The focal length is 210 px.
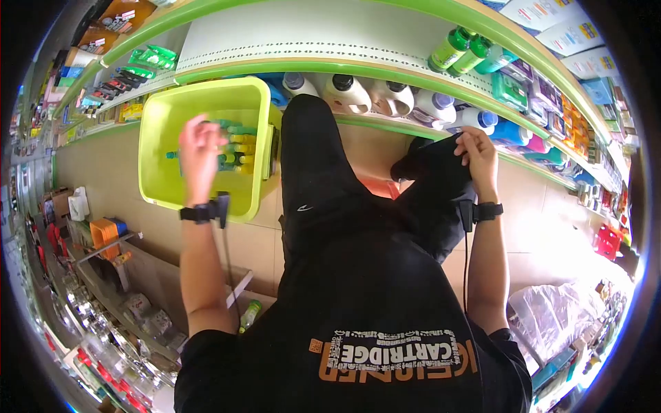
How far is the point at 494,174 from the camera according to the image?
0.323 metres

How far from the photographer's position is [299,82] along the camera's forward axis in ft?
1.902

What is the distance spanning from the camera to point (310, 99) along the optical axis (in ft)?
1.518

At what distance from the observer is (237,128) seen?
0.584 meters

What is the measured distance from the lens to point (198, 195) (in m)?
0.331

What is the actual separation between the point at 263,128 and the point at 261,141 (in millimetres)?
32

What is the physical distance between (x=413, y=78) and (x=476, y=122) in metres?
0.349

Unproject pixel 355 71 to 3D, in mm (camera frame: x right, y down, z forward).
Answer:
(73, -299, 415)

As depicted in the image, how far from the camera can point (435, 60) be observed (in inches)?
13.06

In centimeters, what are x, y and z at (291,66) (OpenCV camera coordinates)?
(-7.4, -32.0, 42.2)

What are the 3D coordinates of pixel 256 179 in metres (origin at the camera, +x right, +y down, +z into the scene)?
(-0.157, -0.053, 0.482)

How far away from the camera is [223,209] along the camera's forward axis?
37.5 centimetres

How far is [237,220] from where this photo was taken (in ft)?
1.662

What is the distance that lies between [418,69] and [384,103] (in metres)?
0.262

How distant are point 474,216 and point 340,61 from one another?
0.449m

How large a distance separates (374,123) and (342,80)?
0.321 metres

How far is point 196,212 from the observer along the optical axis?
32.4cm

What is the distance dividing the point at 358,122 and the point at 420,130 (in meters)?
0.261
